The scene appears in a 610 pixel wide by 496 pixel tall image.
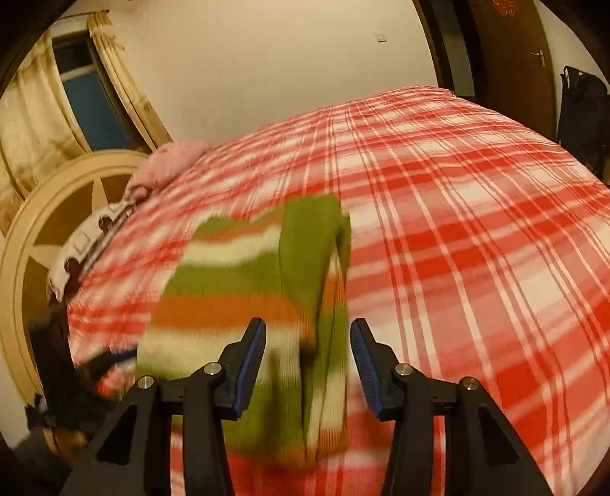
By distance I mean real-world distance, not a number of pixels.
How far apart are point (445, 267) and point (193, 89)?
7.052 feet

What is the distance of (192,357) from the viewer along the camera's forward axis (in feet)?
0.546

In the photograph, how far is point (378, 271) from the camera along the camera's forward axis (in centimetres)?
21.4

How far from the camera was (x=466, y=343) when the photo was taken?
135 millimetres

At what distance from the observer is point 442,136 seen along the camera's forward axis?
379 millimetres

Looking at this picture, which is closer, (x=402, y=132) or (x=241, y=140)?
(x=402, y=132)

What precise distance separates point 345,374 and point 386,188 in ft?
0.834

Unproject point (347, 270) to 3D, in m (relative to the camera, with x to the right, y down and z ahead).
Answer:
(0.039, 0.008, 0.228)

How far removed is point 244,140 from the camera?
1006mm

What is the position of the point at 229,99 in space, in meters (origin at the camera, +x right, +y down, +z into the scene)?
(-0.651, -1.356, 1.521)

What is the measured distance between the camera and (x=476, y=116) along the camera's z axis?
1.374 ft

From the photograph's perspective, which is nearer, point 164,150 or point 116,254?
point 116,254

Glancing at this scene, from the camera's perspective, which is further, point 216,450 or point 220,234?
point 220,234

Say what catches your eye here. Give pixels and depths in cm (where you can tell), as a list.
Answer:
- sweater (244,275): 21.8 cm
- round cream headboard (50,214)

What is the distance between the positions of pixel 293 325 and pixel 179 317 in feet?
0.391

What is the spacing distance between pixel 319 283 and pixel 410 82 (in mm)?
2250

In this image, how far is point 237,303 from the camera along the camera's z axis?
0.641 feet

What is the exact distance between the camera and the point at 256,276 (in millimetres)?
210
